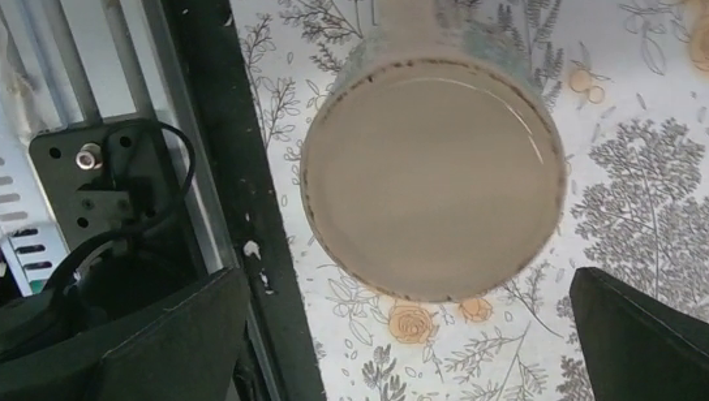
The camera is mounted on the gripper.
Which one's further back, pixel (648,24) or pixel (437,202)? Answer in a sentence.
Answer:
Between pixel (437,202) and pixel (648,24), the one that lies farther from the camera is pixel (648,24).
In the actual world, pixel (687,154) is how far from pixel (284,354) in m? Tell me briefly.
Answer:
Straight-line distance, pixel (687,154) to pixel (284,354): 0.262 m.
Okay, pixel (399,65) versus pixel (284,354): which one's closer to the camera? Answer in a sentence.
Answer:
Of pixel (399,65) and pixel (284,354), the shallower in depth is pixel (399,65).
